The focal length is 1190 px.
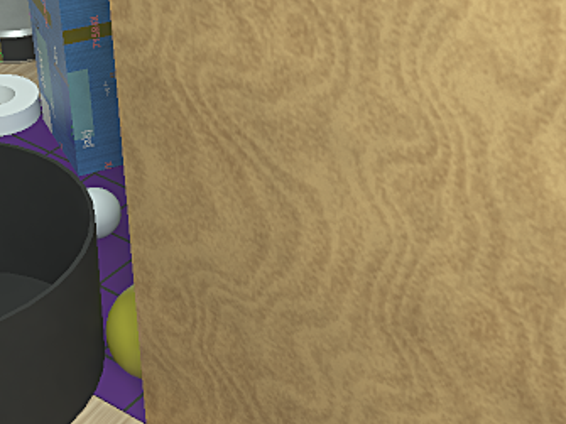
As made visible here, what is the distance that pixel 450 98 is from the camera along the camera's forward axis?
46.0cm

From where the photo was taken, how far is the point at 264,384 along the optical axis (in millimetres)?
652

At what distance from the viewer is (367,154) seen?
509 millimetres

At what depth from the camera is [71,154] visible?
0.997m

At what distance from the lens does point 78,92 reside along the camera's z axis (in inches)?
37.43

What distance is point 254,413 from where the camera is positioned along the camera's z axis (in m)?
0.673
